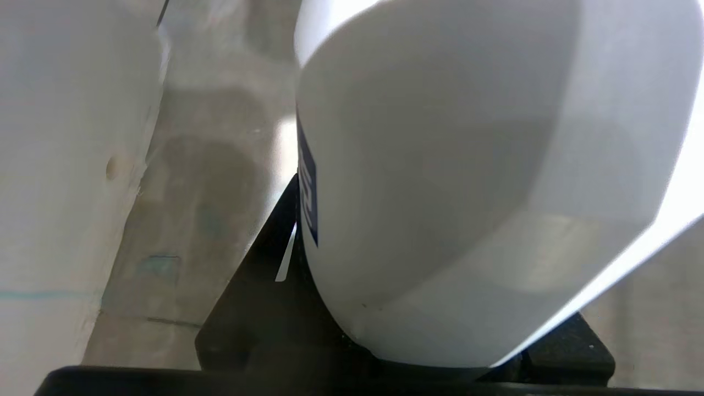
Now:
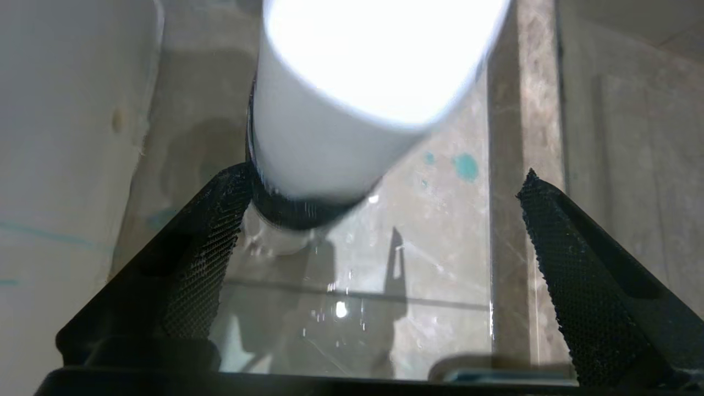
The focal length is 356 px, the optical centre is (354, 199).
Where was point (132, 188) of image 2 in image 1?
[126, 231]
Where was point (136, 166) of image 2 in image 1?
[131, 208]
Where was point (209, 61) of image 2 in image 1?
[212, 101]
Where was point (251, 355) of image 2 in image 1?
out of view
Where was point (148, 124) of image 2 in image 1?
[147, 164]
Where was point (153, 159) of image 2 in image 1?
[148, 201]
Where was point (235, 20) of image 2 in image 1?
[240, 58]
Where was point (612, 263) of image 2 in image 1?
on the gripper
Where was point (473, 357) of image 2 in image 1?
out of view
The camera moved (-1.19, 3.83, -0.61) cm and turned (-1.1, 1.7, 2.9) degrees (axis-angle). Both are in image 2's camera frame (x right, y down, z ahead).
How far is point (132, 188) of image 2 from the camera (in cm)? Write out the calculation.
In image 1: (126, 231)
Lens distortion: small
With the camera's turn undone = (126, 231) rotated by (1.1, -1.7, -2.9) degrees = (113, 237)
Parallax in y = 237 - 188 = 49 px
Pixels from centre = 237 - 199 = 38 px
Depth = (focal length · move down - pixels from centre · move ahead) / parallax = (356 · 3.83 - 38 · (-0.61)) / 49 = (1363.48 - (-23.18)) / 49 = 1386.66 / 49 = 28.3 cm
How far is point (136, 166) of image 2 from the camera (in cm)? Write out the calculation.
In image 1: (131, 208)
Lens distortion: small
With the camera's turn undone = (131, 208) rotated by (1.1, -1.7, -2.9) degrees = (117, 213)
Parallax in y = 213 - 166 = 47 px
Pixels from centre = 213 - 199 = 14 px
Depth = (focal length · move down - pixels from centre · move ahead) / parallax = (356 · 3.83 - 14 · (-0.61)) / 47 = (1363.48 - (-8.54)) / 47 = 1372.02 / 47 = 29.2 cm
